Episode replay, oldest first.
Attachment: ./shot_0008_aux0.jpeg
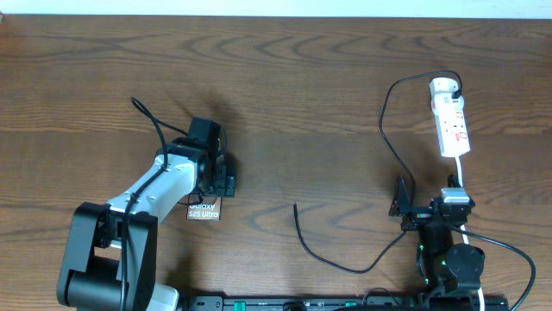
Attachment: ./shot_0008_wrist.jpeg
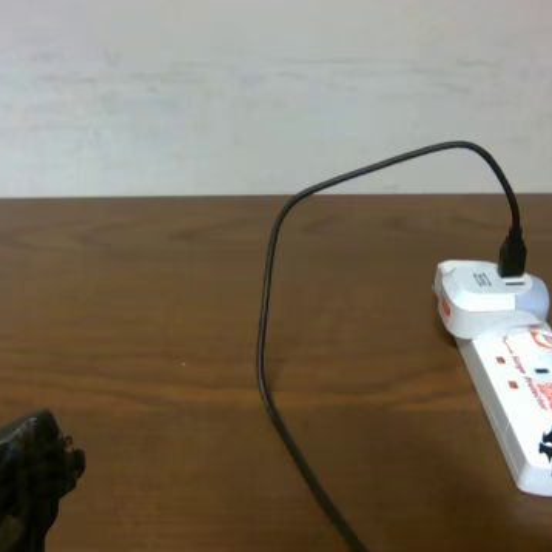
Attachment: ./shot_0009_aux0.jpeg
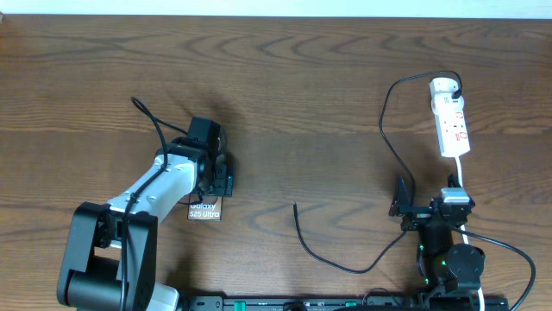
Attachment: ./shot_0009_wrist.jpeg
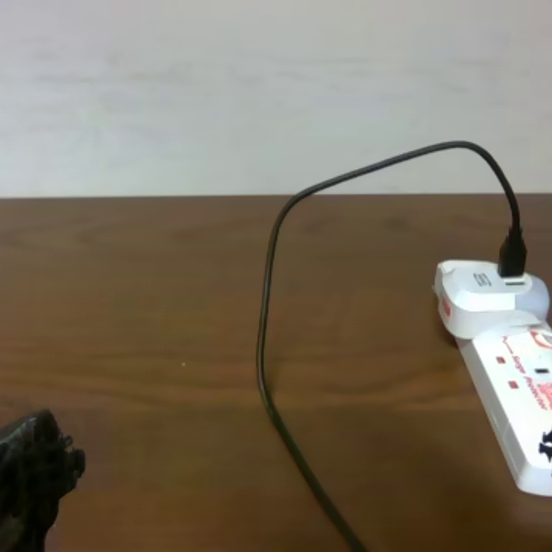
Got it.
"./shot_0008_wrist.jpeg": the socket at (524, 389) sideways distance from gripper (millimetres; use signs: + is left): -129
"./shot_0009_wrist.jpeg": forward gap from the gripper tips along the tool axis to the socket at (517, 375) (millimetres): 180
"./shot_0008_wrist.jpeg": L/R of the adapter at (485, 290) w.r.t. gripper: right
